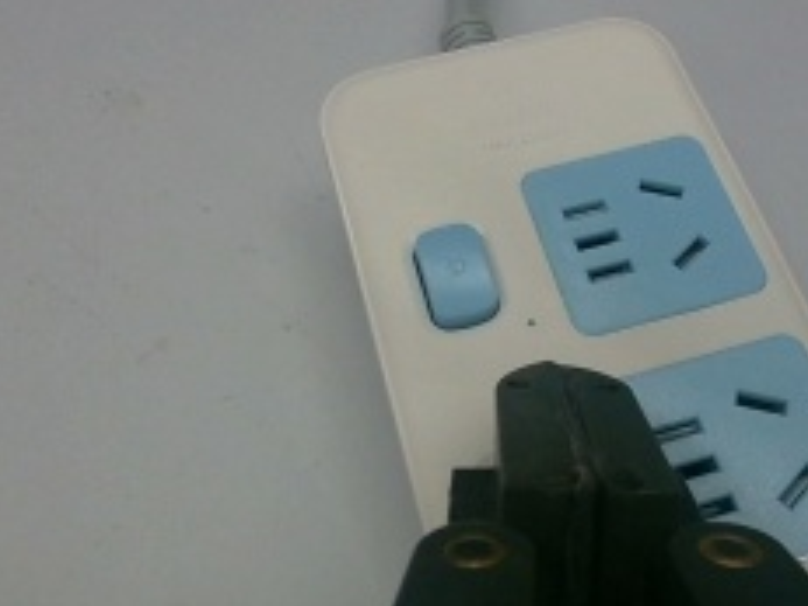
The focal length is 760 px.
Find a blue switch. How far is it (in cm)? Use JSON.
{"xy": [459, 274], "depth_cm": 12.5}
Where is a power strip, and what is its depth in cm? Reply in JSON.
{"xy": [449, 148], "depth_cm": 13.8}
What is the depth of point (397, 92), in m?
0.144
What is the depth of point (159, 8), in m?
0.193
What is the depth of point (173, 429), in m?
0.148
